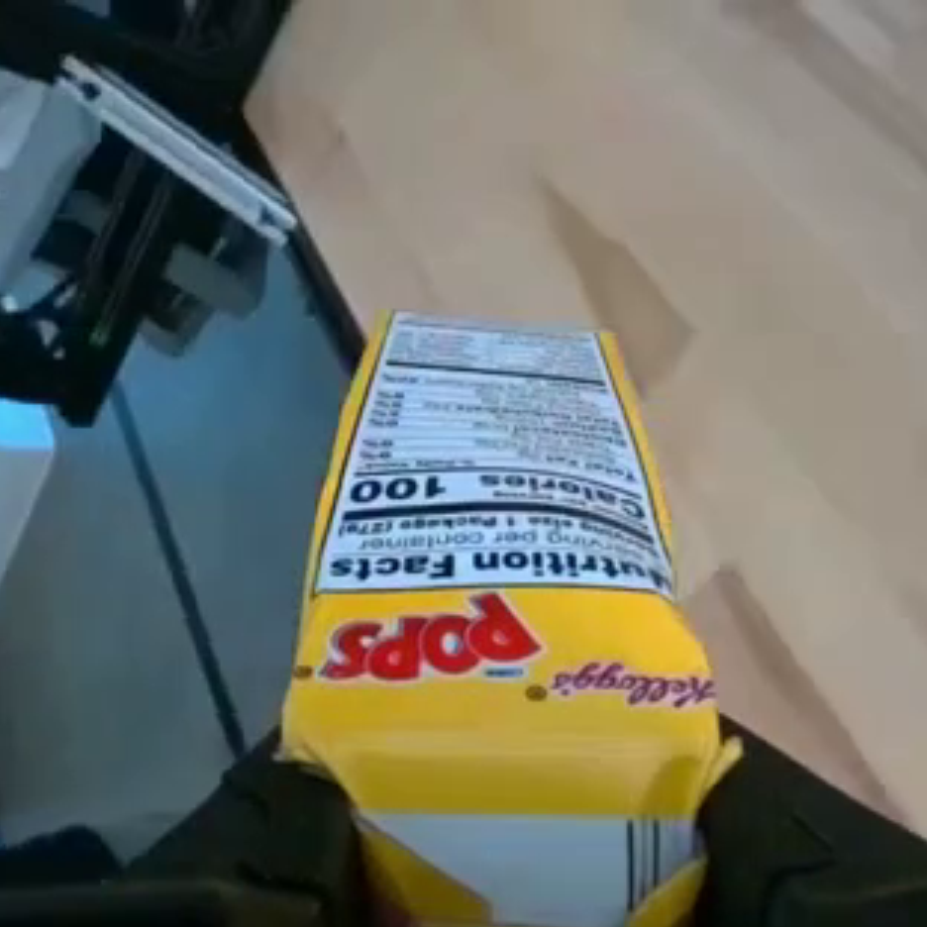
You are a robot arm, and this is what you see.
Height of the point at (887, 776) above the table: 0 centimetres
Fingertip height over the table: 22 centimetres
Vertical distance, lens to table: 30 centimetres
